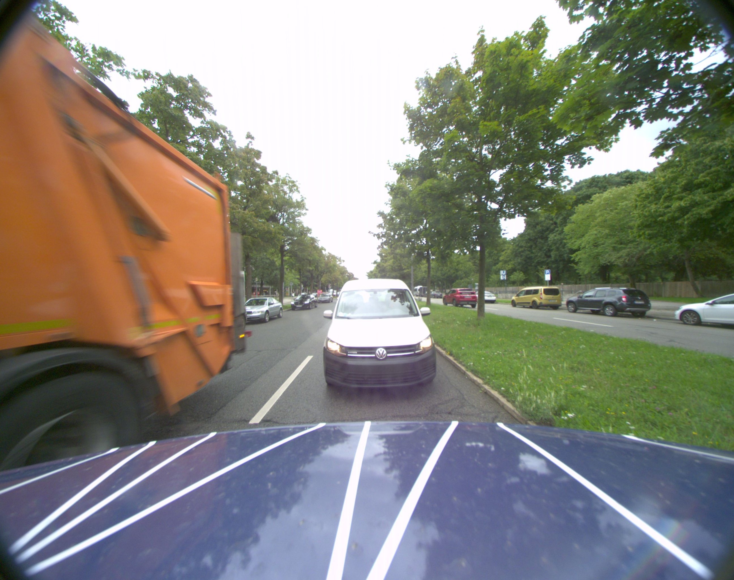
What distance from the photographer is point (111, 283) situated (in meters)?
1.95

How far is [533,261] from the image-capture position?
54494mm

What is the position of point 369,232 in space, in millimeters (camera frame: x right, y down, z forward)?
(77, -4102, 17450)

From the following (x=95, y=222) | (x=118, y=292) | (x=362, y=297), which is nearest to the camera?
(x=95, y=222)

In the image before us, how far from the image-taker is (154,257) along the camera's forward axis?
2.48 meters

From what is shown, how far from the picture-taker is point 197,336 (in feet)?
10.2

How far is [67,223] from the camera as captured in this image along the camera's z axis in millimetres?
1686

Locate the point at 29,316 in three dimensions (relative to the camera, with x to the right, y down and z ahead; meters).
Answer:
(-2.03, 0.14, 1.54)

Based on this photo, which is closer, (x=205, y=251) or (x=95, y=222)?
(x=95, y=222)

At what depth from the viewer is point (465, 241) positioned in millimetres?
9897

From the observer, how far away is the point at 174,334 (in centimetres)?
277

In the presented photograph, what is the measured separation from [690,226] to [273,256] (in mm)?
31811

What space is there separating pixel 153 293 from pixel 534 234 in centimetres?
6363

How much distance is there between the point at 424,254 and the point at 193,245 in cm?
1519

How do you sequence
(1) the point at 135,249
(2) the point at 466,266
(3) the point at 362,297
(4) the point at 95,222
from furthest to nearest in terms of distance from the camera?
(2) the point at 466,266 > (3) the point at 362,297 > (1) the point at 135,249 > (4) the point at 95,222

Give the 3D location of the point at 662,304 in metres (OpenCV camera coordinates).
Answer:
(22.52, 0.92, 19.75)

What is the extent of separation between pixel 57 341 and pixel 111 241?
2.53ft

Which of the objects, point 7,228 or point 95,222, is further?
point 95,222

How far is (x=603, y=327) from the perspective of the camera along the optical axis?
1062cm

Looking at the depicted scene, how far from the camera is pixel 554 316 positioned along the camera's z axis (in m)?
15.4

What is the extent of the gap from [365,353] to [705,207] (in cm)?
2093

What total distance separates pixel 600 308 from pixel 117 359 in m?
20.5

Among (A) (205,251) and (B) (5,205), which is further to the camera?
(A) (205,251)
